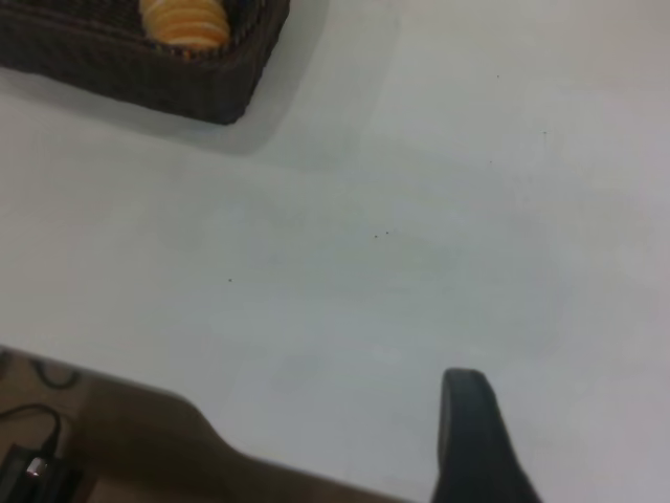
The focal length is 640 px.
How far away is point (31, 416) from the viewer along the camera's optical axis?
1183 mm

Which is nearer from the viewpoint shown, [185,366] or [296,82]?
[185,366]

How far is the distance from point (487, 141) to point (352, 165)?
0.361ft

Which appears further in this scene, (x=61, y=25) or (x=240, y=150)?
(x=240, y=150)

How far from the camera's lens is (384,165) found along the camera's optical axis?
50.0 cm

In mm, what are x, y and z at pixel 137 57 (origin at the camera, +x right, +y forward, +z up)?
(-134, 448, 139)

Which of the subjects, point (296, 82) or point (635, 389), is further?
point (296, 82)

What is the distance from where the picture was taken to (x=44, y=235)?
0.474m

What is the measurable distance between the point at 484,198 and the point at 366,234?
9.5 centimetres

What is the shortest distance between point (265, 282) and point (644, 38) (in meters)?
0.393

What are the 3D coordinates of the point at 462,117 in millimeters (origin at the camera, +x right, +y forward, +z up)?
(108, 520, 113)

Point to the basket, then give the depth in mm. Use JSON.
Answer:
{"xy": [147, 62], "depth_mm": 450}

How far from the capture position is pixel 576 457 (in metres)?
0.405

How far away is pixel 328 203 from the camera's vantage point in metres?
0.485

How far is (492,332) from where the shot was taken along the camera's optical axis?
1.445 feet

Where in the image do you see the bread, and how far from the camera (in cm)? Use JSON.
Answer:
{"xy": [184, 22], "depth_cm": 47.6}

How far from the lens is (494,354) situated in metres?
0.434

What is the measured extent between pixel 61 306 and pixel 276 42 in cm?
28.1

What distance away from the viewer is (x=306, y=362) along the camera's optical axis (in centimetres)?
43.2
